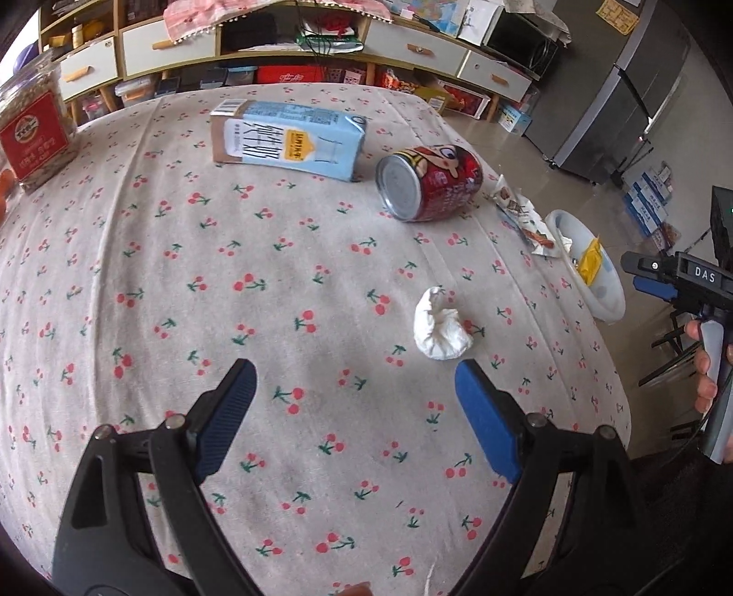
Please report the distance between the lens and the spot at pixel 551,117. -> 43.3 inches
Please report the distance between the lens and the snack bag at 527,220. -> 10.3 inches
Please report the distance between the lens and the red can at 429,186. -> 6.8 inches
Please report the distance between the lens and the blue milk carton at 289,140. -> 7.2 inches
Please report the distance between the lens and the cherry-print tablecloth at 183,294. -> 5.7 inches
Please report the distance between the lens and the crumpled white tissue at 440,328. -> 6.0 inches
